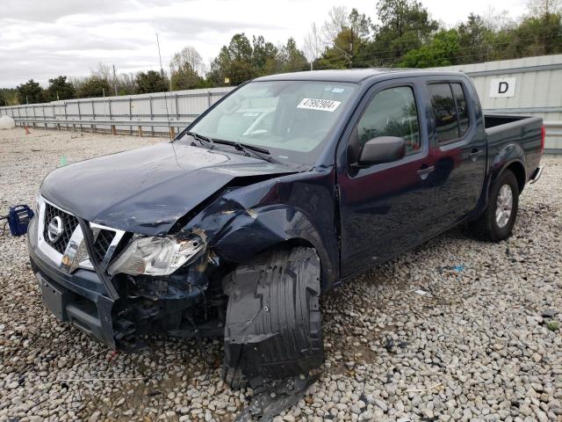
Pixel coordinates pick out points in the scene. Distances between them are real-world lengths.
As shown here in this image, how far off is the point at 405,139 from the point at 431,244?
1.89 meters

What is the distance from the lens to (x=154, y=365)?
2.91 metres

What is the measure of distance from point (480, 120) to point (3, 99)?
7311cm

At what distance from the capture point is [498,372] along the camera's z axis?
2.82m

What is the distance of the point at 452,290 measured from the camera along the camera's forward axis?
3.95 meters

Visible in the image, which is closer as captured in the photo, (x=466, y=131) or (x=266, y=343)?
(x=266, y=343)

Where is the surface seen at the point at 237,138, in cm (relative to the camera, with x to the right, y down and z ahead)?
(-34, -57, 348)

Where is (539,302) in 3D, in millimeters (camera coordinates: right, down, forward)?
(2135, 758, 3668)

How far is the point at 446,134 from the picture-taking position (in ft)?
13.1

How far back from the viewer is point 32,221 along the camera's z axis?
310 centimetres

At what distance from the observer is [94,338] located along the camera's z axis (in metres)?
2.47

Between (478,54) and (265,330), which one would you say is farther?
(478,54)

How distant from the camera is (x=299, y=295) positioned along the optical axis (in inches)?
95.5

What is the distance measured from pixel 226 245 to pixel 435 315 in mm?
1996

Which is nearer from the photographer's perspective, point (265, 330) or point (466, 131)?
point (265, 330)

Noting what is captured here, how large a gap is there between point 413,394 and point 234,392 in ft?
3.50

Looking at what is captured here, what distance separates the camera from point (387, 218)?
3410 millimetres

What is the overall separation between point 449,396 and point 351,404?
23.3 inches

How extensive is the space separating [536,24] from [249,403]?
44613 millimetres

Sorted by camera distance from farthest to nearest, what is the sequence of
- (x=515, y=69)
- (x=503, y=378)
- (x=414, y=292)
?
(x=515, y=69), (x=414, y=292), (x=503, y=378)

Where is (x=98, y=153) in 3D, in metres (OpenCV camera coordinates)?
(-5.88, -1.86, 14.34)

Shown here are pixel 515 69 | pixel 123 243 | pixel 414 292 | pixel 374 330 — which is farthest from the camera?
pixel 515 69

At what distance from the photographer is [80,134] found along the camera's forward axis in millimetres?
23000
